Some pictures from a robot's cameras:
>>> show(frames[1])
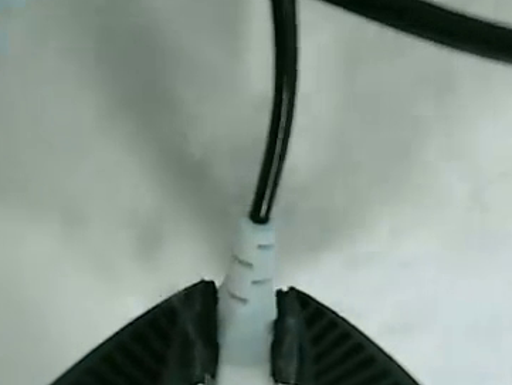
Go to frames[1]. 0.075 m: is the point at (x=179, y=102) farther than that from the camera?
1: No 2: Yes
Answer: 2: Yes
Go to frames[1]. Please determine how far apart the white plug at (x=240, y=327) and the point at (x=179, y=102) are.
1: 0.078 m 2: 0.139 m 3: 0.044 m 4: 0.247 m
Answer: 3: 0.044 m
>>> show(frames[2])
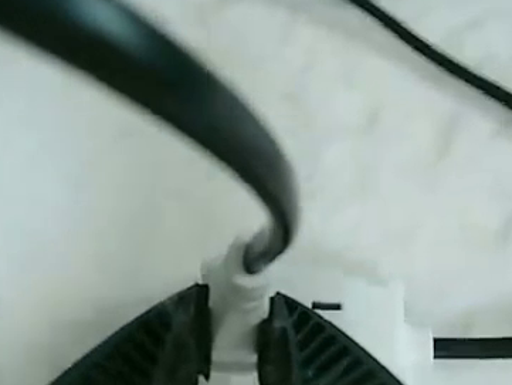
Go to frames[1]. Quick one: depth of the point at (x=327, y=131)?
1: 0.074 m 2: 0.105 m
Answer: 2: 0.105 m
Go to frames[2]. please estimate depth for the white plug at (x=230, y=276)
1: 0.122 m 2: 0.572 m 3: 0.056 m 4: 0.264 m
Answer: 1: 0.122 m
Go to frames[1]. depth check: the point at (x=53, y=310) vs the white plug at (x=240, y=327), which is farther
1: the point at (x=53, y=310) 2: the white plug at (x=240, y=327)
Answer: 1: the point at (x=53, y=310)
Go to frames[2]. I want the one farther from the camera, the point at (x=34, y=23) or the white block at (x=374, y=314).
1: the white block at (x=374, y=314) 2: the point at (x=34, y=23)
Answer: 1: the white block at (x=374, y=314)
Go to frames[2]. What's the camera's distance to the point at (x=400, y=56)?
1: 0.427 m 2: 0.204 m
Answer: 2: 0.204 m
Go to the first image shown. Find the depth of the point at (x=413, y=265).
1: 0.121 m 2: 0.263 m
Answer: 1: 0.121 m
